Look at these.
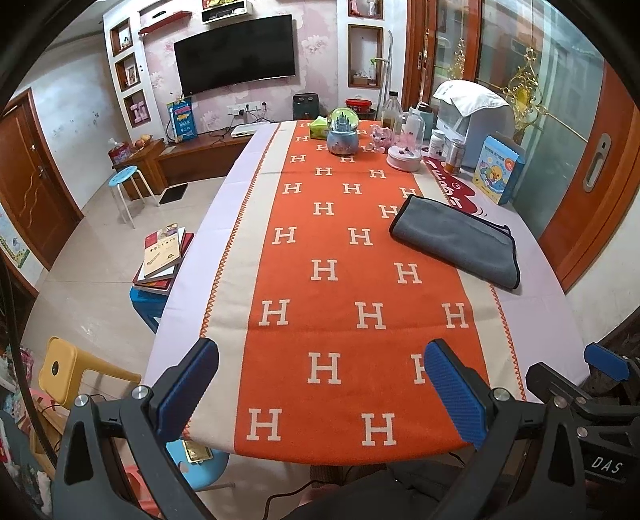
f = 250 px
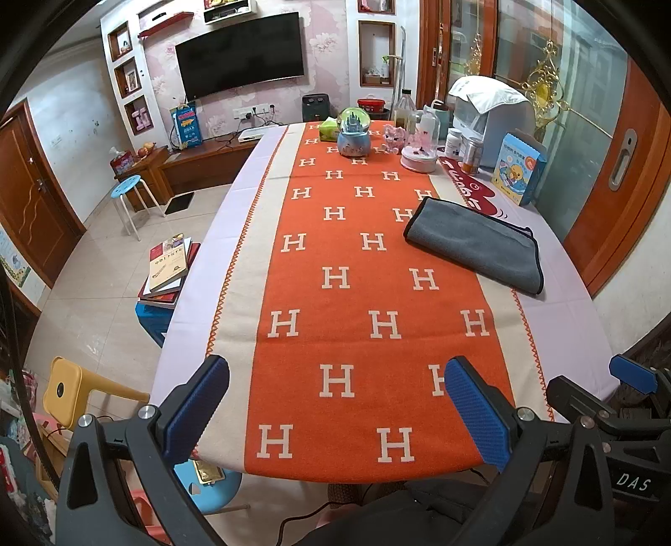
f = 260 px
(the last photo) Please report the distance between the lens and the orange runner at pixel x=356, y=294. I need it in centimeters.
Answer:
41.3cm.
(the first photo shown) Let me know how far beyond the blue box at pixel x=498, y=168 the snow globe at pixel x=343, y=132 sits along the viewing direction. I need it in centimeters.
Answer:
14.5cm.
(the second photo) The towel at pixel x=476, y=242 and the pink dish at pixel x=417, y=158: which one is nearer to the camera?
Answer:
The towel.
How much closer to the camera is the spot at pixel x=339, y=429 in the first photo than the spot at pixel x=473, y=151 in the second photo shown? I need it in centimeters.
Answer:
32.8cm.
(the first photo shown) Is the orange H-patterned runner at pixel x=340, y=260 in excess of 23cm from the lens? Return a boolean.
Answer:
True
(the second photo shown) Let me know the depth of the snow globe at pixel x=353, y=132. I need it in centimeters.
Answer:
66.5cm.
